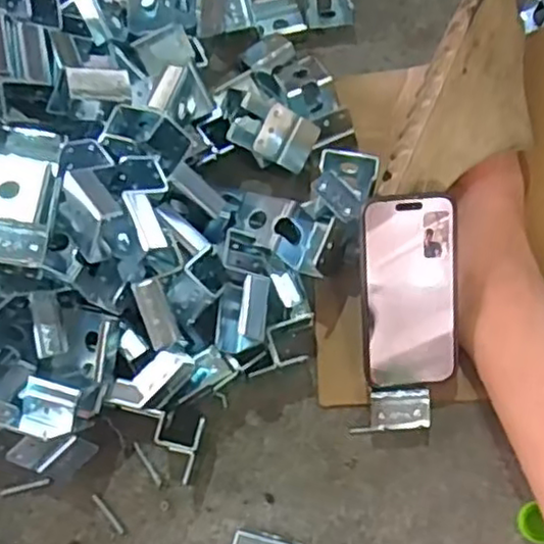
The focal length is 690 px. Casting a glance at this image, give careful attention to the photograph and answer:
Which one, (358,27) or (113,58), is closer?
(113,58)

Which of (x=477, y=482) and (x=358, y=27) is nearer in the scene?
(x=477, y=482)

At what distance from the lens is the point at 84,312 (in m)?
0.547

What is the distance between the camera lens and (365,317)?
518 mm

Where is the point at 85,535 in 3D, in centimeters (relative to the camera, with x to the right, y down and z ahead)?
(-14.2, 20.1, 54.0)

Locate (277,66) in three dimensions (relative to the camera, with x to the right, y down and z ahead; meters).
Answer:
(0.005, -0.189, 0.632)

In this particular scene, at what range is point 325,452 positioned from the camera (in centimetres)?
54.8

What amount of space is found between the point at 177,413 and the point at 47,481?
0.113 metres

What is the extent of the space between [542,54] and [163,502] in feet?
1.518

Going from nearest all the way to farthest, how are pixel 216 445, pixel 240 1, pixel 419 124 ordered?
pixel 419 124 → pixel 216 445 → pixel 240 1

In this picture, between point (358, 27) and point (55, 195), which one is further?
point (358, 27)

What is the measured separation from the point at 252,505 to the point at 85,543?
130 mm

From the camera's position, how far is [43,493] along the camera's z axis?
55.1 cm

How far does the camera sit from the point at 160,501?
54.1 centimetres

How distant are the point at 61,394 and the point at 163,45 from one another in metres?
0.304

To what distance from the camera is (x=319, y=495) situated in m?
0.538

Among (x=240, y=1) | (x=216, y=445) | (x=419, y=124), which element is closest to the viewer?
(x=419, y=124)

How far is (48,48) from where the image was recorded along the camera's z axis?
0.537 meters

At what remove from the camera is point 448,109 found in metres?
0.493

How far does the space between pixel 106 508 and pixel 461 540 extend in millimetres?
274

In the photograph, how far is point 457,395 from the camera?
0.551 meters

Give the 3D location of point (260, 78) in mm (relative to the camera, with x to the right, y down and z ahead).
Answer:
(-10, -177, 627)

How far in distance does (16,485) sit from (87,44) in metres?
0.357
